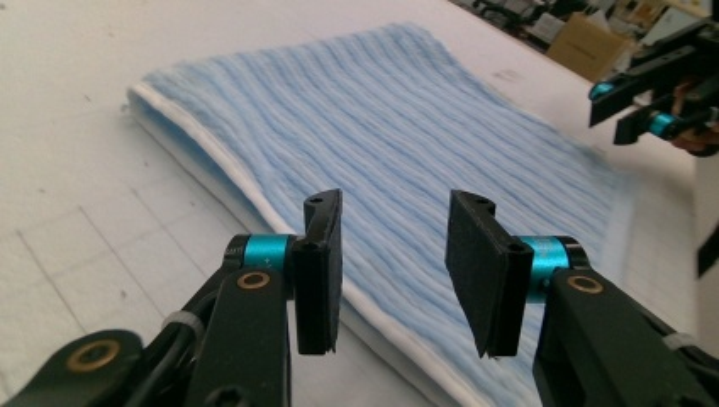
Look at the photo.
The surface at (309, 267) is how far from the camera (m)? Digits only. Answer: 0.07
So how far away from us is the surface at (613, 160) in this picture (m)? Digits only. Answer: 0.34
How far is the surface at (613, 160) away from the surface at (163, 251) (m)? Digits only. Answer: 0.37
Quick one: depth of the surface at (628, 26) (m)? Digits only. Answer: 3.36
How much extra distance from the camera does the surface at (300, 39) have compared with the towel hem at (255, 199) (m)? Digits only. Answer: 0.14
Camera distance of the surface at (163, 251) (m)? Digits only. Answer: 0.14
Now find how far the surface at (309, 267) is from the towel hem at (255, 199). In m, please. Digits only. Answer: 0.10
